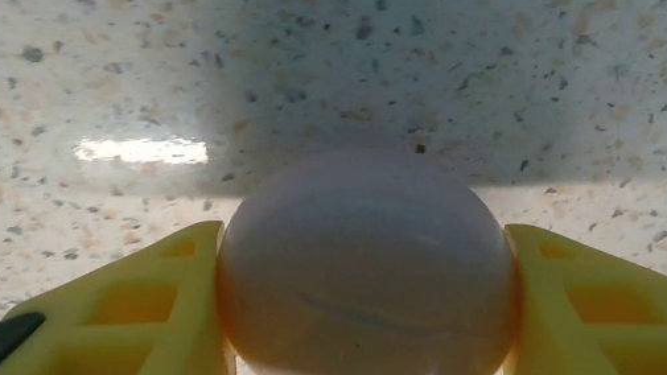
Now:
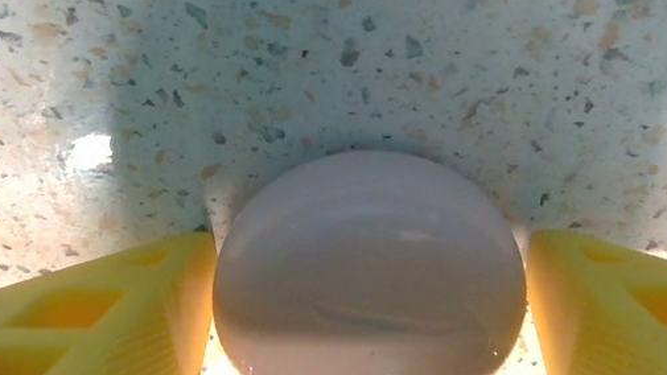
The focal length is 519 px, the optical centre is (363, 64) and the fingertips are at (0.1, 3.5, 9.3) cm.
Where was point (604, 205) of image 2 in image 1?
[576, 173]
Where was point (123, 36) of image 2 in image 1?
[178, 5]
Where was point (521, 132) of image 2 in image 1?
[505, 104]
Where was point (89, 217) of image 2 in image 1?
[134, 161]
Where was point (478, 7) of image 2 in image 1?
out of view
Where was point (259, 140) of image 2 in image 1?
[284, 100]
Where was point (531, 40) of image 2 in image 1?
[516, 24]
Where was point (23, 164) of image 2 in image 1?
[84, 111]
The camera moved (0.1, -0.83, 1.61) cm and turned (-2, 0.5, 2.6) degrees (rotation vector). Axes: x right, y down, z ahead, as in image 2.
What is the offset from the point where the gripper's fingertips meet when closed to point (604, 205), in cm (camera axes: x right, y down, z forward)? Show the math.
In image 1: (576, 173)
Lens distortion: small
With the camera's turn undone = (576, 173) rotated by (2, -0.5, -2.6) degrees = (574, 144)
Shift in y = 144 − 205 = -61 px
Pixels from centre = 144 − 64 = 80 px
Depth = (focal length × move down − pixels from centre × move ahead) / shift = (519 × (-0.83) − 80 × 1.61) / (-61) = (-430.77 − 128.8) / (-61) = -559.57 / (-61) = 9.2 cm
Right of the camera = (x − centre x) × depth / focal length = (604 − 363) × 9.2 / 519 = 4.3 cm
Down from the camera = (y − centre y) × depth / focal length = (205 − 64) × 9.2 / 519 = 2.5 cm
From the fingertips = (right, down, depth) − fingertips = (4.3, 2.5, 9.2) − (0.1, 3.5, 9.3) = (4.2, -1.0, -0.1) cm
Would the fingertips close on that exact spot? maybe
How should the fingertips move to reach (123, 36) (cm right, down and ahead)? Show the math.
In image 1: (178, 5)
Lens distortion: small
With the camera's turn undone = (178, 5) rotated by (2, -0.5, -2.6) degrees = (169, -5)
Shift in x = 169 − 123 = 46 px
Pixels from centre = 169 − 363 = -194 px
Depth = (focal length × move right − pixels from centre × move ahead) / shift = (519 × 0.1 − (-194) × 1.61) / 46 = (51.9 − (-312.34)) / 46 = 364.24 / 46 = 7.9 cm
Right of the camera = (x − centre x) × depth / focal length = (123 − 363) × 7.9 / 519 = -3.7 cm
Down from the camera = (y − centre y) × depth / focal length = (36 − 64) × 7.9 / 519 = -0.4 cm
From the fingertips = (right, down, depth) − fingertips = (-3.7, -0.4, 7.9) − (0.1, 3.5, 9.3) = (-3.8, -3.9, -1.4) cm
Would the fingertips close on that exact spot? no
